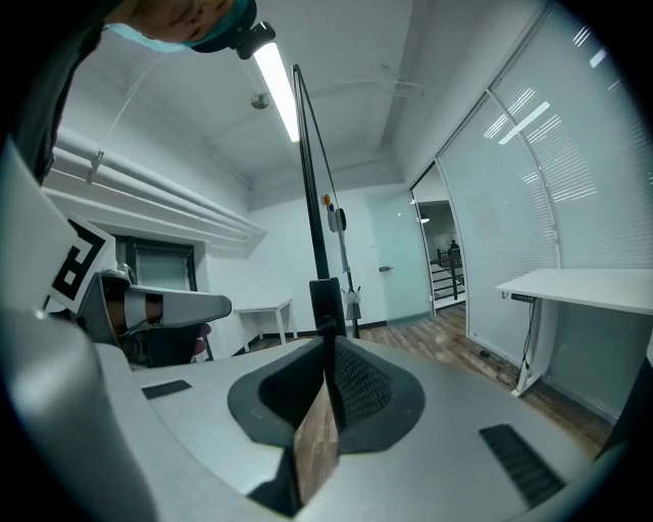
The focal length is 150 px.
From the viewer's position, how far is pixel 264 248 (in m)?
2.806

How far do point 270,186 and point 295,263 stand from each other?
1.731 meters

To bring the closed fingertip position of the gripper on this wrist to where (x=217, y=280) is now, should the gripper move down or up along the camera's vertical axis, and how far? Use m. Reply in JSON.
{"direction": "down", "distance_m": 0.226}

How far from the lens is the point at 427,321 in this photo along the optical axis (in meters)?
2.316

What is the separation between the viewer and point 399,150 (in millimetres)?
2415

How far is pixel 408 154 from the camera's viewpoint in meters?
2.190

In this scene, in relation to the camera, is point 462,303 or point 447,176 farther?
point 462,303

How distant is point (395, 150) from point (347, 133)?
105.3 centimetres

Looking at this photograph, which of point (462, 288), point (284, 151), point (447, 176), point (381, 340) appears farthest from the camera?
point (462, 288)

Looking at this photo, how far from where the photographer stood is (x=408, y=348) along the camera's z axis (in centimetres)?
170.7

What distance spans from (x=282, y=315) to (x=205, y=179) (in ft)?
8.569

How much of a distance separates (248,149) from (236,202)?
3.219 ft

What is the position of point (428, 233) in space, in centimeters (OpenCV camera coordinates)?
(188.6, -53.6, 259.8)

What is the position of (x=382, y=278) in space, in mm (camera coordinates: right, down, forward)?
(927, 286, 2564)

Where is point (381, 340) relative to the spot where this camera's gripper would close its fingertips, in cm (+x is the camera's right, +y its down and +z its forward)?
(79.5, 110.7, 198.7)

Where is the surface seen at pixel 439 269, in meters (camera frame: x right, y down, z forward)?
(2.230, 0.148, 2.711)

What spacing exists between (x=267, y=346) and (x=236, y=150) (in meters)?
3.443

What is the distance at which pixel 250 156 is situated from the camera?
90.88 inches

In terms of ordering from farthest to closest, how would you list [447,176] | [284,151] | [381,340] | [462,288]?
[462,288]
[284,151]
[381,340]
[447,176]

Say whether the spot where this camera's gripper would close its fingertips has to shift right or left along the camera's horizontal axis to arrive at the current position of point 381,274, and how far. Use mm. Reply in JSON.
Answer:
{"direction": "right", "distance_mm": 916}

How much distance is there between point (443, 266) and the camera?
8.868 feet

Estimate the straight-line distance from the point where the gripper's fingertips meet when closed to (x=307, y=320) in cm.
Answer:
280.4

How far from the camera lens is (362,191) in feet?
8.692

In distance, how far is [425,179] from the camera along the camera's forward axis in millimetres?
2503

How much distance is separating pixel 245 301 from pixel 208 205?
5.911 feet

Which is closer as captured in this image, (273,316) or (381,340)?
(381,340)

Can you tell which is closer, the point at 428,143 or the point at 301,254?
the point at 428,143
